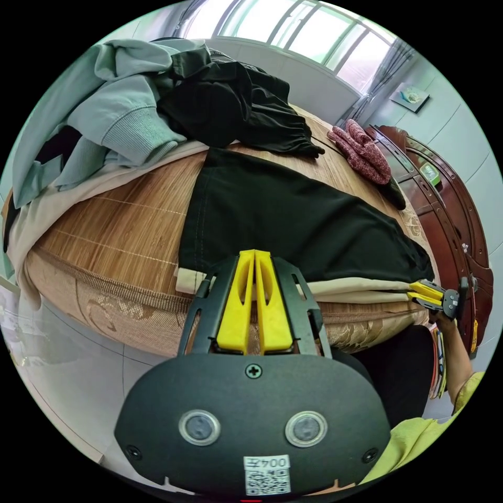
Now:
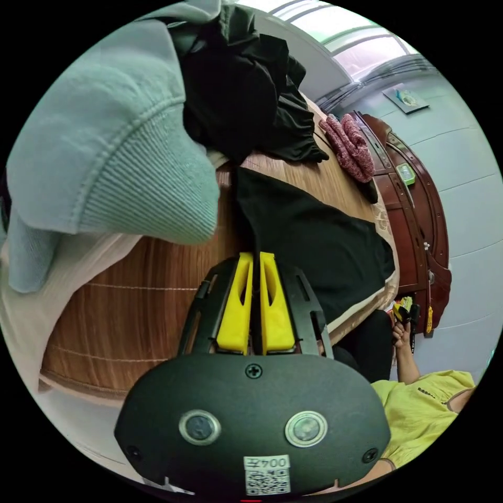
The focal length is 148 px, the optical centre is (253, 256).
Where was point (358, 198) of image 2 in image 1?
[377, 197]
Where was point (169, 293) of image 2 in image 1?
[134, 207]
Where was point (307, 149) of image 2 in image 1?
[297, 144]
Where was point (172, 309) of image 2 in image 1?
[131, 216]
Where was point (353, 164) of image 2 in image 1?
[366, 164]
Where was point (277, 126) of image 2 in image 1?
[255, 124]
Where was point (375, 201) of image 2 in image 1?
[404, 207]
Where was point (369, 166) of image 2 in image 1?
[381, 163]
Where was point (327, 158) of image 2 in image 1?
[322, 152]
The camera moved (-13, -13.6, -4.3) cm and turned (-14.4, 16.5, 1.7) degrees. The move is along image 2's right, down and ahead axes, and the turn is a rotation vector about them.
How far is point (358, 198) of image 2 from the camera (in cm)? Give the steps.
Same point in image 1: (377, 197)
Lens distortion: too large to triangulate
Depth by eye ≈ 66.2 cm
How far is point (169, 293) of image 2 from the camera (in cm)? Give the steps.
Same point in image 1: (134, 207)
Lens distortion: too large to triangulate
Depth by eye ≈ 13.4 cm
